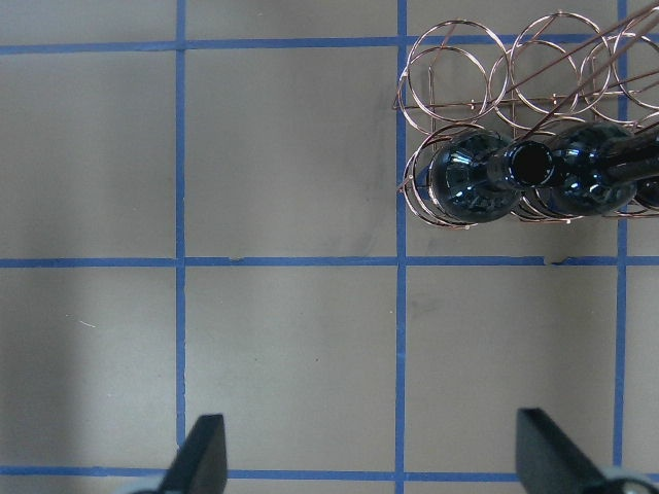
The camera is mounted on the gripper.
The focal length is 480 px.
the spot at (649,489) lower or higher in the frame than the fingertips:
Lower.
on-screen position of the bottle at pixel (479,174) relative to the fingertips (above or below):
Above.
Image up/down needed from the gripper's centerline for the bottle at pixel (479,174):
Up.
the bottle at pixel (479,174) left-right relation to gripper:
Right.
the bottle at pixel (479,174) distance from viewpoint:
12.8 inches.
